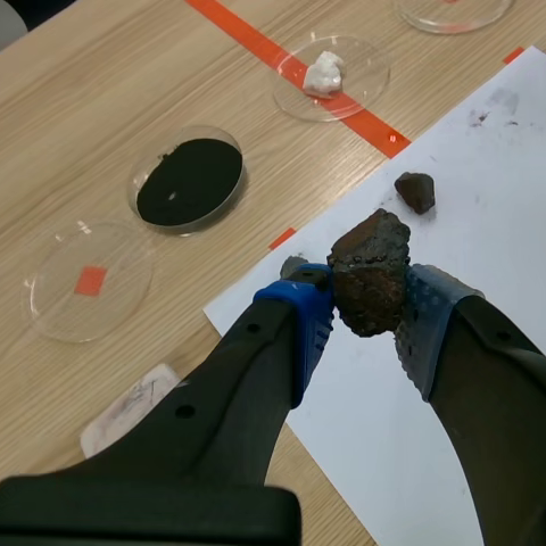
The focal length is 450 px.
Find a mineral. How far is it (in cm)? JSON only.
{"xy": [370, 267], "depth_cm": 12.3}
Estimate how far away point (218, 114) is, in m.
0.34
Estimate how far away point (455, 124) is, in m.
0.30
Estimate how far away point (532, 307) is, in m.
0.24
